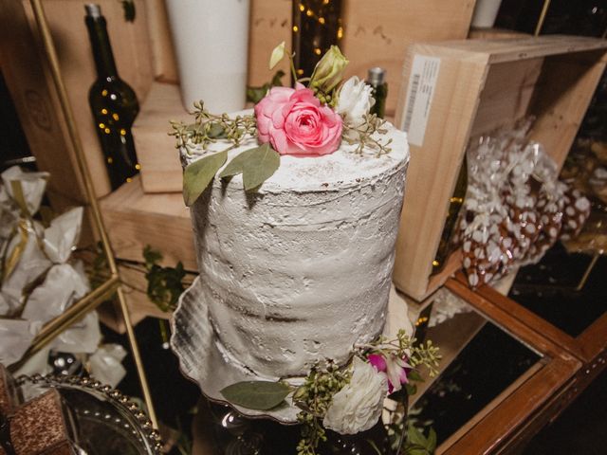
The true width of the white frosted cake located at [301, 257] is 167mm.
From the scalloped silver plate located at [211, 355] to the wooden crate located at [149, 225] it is 169mm.
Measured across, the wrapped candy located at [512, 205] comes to 125mm.
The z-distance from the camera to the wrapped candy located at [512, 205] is 577mm.
